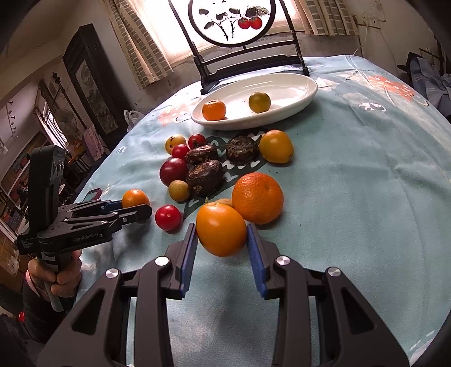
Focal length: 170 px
### Seen from the camera, which is farther off, the smooth orange fruit seen at (x=221, y=229) or the phone?
My answer is the phone.

### What is the depth value of the white plate?
It's 305 mm away.

### What is the true 3D distance from the phone seen at (x=94, y=194) to the white plate seen at (x=292, y=92)?
Close to 501 mm.

### Looking at the picture, what's the actual width of the smooth orange fruit seen at (x=221, y=229)?
About 33 mm.

